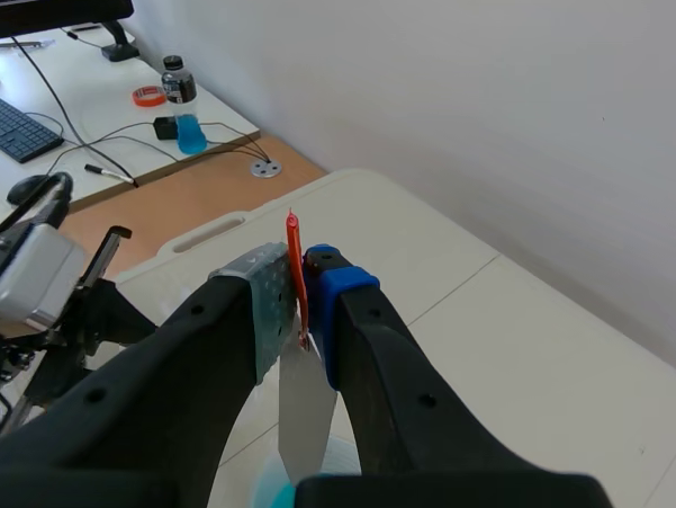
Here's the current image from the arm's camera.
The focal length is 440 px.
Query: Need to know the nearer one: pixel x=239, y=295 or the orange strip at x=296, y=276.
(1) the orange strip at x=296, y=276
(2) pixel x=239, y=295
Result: 2
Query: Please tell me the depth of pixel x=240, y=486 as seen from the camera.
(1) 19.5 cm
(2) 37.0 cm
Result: 2
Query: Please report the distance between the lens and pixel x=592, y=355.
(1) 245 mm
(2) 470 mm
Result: 2
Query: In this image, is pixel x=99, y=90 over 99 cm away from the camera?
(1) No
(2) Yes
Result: 2
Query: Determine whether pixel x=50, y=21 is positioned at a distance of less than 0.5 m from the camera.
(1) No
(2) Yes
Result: 1
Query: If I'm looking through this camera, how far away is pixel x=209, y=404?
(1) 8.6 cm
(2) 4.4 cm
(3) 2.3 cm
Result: 1
